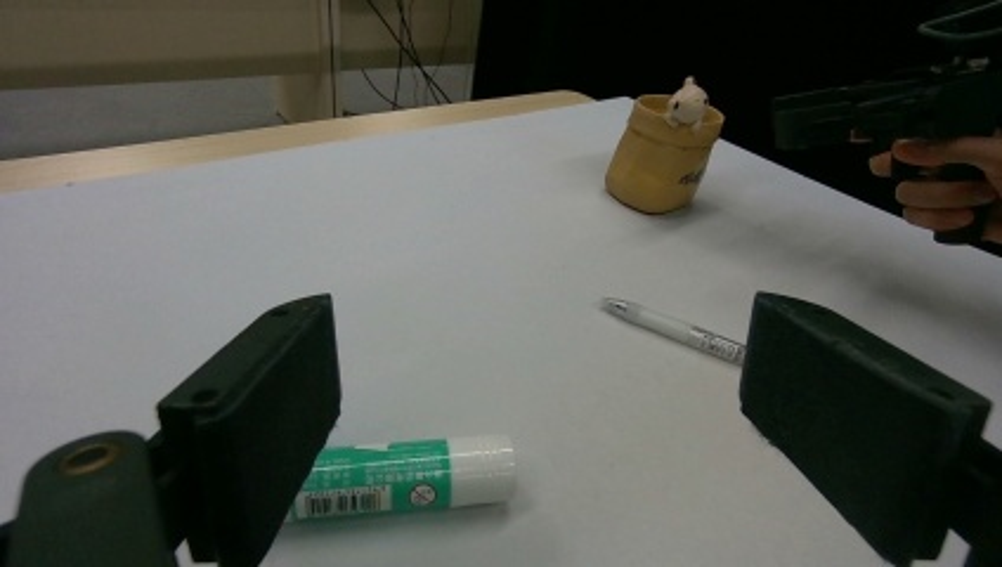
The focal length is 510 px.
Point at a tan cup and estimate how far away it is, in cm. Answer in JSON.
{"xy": [662, 150], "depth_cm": 39.8}
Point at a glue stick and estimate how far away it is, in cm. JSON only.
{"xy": [398, 478], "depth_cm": 18.6}
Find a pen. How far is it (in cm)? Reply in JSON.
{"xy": [632, 313], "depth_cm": 30.7}
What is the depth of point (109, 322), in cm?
25.1
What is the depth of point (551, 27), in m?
1.297
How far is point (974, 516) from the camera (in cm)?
6.1
